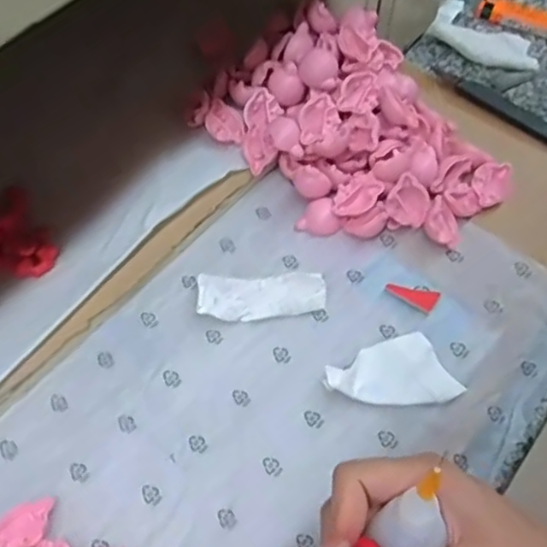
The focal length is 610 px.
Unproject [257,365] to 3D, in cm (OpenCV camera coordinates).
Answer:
(-1.0, 5.9, 38.5)

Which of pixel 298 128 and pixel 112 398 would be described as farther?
pixel 298 128

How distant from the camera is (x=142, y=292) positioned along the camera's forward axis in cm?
40.6

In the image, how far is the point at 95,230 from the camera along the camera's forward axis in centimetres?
41.1

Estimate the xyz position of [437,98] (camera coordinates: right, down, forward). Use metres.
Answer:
(0.137, -0.147, 0.520)

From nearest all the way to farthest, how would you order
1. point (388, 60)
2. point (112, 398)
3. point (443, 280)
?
point (112, 398), point (443, 280), point (388, 60)

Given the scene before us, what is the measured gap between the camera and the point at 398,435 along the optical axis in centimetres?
36.3

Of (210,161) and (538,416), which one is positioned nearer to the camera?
(538,416)

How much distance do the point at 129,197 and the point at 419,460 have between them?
269 millimetres

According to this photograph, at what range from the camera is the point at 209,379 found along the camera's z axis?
14.97 inches

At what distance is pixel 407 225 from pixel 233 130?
14.5 cm

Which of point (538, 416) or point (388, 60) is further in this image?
point (388, 60)

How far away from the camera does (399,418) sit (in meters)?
0.37

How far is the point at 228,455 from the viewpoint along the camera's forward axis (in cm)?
35.4

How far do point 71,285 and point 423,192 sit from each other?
0.806 ft

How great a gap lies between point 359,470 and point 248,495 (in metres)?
0.11

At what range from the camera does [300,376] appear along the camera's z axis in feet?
1.26

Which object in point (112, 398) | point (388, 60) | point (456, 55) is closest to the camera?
point (112, 398)

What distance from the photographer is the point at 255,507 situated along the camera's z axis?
33.7cm

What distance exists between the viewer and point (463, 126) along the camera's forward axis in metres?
0.51

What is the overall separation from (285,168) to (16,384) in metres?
0.24

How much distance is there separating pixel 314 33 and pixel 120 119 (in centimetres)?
16.3

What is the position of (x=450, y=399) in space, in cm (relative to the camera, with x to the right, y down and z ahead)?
(10.8, 7.7, 37.1)
